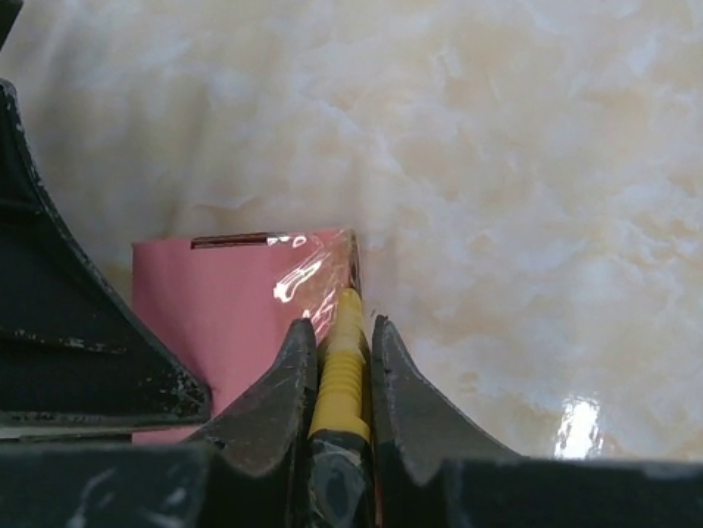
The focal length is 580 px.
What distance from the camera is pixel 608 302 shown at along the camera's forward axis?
218mm

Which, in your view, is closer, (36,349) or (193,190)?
(36,349)

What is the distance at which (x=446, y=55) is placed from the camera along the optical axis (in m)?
0.236

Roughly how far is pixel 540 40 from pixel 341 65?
83 millimetres

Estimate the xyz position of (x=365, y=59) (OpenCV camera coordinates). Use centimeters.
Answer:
(0.6, -8.5, 23.9)

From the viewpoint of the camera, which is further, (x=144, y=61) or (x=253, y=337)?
(x=144, y=61)

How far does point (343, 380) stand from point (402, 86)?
15.9cm

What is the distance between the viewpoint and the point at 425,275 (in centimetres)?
22.5

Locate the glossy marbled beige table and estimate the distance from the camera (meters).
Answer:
(558,121), 0.229 meters

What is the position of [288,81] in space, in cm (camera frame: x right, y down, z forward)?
(-2.6, -7.6, 24.0)

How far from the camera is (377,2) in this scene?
24.2 centimetres

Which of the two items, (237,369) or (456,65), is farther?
(456,65)

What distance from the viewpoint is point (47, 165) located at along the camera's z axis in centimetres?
24.3

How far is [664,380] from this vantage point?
21.2 centimetres

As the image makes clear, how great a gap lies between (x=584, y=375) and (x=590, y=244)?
50mm

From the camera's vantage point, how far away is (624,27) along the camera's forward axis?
23.2cm

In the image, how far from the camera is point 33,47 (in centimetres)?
25.1
